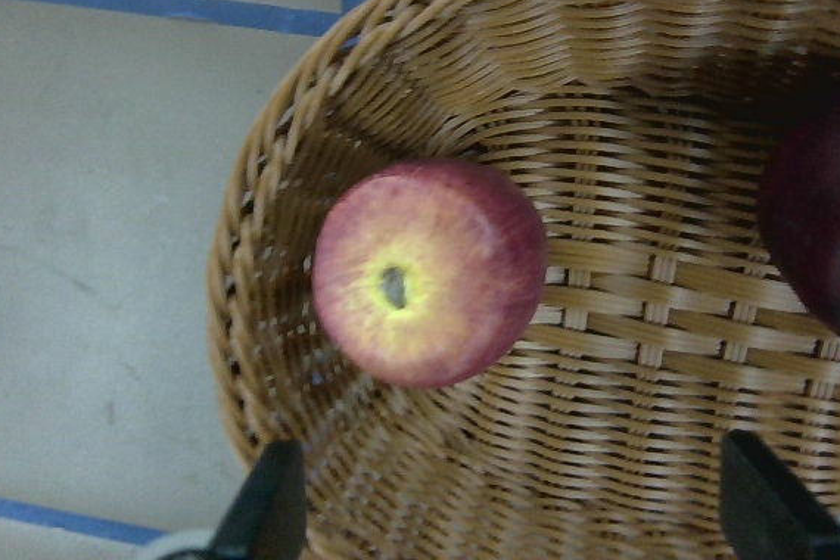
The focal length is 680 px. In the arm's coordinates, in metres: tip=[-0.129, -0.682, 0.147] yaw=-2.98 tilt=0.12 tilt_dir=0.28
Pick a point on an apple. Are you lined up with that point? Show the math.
Apple: at (429, 276)
Spot straight below the gripper: (523, 322)
Gap right in the image ≈ -0.025 m
Gap up in the image ≈ 0.033 m
Image right, in the arm's axes = (cos(yaw), sin(yaw)) = (cos(-2.98), sin(-2.98)) = (-0.987, -0.161)
Image up, in the arm's axes = (-sin(yaw), cos(yaw)) = (0.161, -0.987)
Move = gap right × image right + gap up × image up = -0.025 × (-0.987, -0.161) + 0.033 × (0.161, -0.987) = (0.030, -0.029) m
Goal = tip + move = (-0.129, -0.682) + (0.030, -0.029) = (-0.099, -0.711) m
Length of the move = √(0.030² + (-0.029)²) = 0.042 m
Lined up (within 0.02 m)? 0.042 ≥ 0.02, so no
